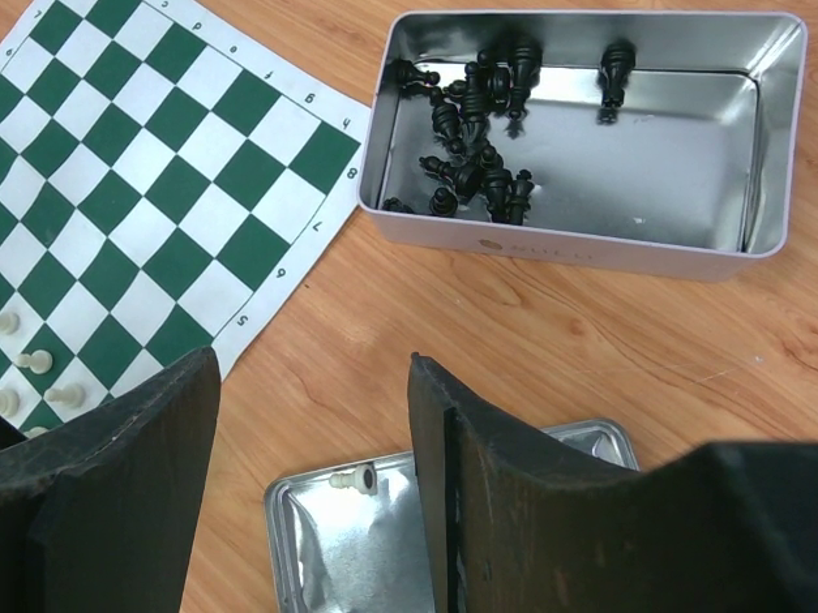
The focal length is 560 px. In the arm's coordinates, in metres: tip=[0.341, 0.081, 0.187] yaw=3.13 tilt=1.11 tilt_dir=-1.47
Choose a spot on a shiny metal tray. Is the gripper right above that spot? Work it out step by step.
Shiny metal tray: pixel (348, 548)
Where the gripper would land: (397, 395)
Offset right in the image ≈ -0.028 m
Offset up in the image ≈ -0.081 m
Image right, in the arm's axes = (cos(yaw), sin(yaw)) = (cos(3.13), sin(3.13)) = (-1.000, 0.012)
Image up, in the arm's axes = (-sin(yaw), cos(yaw)) = (-0.012, -1.000)
Move = offset right × image right + offset up × image up = -0.028 × (-1.000, 0.012) + (-0.081) × (-0.012, -1.000) = (0.029, 0.081) m
Target = tip + move = (0.341, 0.081) + (0.029, 0.081) = (0.370, 0.162) m
Length of the move = √(0.029² + 0.081²) = 0.086 m
Lined up (within 0.02 m)? 0.086 ≥ 0.02, so no
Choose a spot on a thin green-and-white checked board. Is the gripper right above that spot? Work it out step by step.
Thin green-and-white checked board: pixel (129, 175)
Where the gripper would land: (397, 395)
Offset right in the image ≈ -0.182 m
Offset up in the image ≈ 0.154 m
Image right, in the arm's axes = (cos(yaw), sin(yaw)) = (cos(3.13), sin(3.13)) = (-1.000, 0.012)
Image up, in the arm's axes = (-sin(yaw), cos(yaw)) = (-0.012, -1.000)
Move = offset right × image right + offset up × image up = -0.182 × (-1.000, 0.012) + 0.154 × (-0.012, -1.000) = (0.180, -0.156) m
Target = tip + move = (0.341, 0.081) + (0.180, -0.156) = (0.521, -0.075) m
Length of the move = √(0.180² + (-0.156)²) = 0.238 m
Lined up (within 0.02 m)? 0.238 ≥ 0.02, so no
